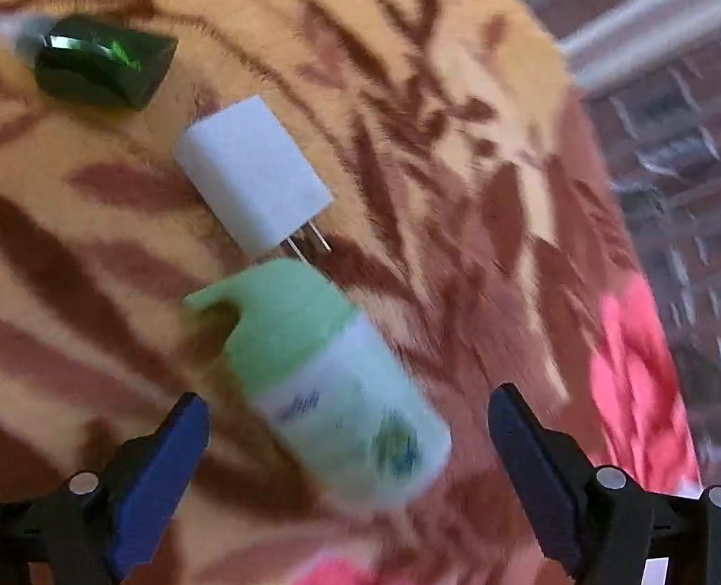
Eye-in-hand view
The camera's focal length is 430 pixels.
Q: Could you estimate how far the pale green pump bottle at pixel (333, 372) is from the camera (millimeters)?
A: 113 millimeters.
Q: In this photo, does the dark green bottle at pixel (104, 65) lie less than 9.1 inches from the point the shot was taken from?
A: Yes.
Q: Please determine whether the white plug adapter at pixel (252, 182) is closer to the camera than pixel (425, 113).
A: Yes.
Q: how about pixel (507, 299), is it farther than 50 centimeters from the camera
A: No.
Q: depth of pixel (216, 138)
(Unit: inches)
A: It's about 5.2 inches away.
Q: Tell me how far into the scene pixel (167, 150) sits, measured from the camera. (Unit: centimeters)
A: Maybe 13.8 centimeters.
